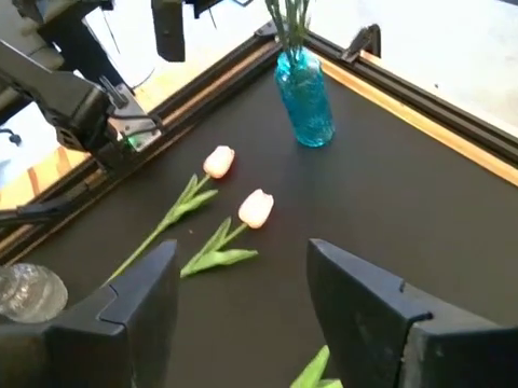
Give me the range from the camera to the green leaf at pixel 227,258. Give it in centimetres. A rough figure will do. That's 42 centimetres.
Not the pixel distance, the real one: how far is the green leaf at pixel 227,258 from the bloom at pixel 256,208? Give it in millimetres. Roughly 70 millimetres.
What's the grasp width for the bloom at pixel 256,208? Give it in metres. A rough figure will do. That'd be about 0.03 metres.
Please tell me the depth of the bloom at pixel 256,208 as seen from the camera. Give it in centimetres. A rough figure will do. Close to 43 centimetres.
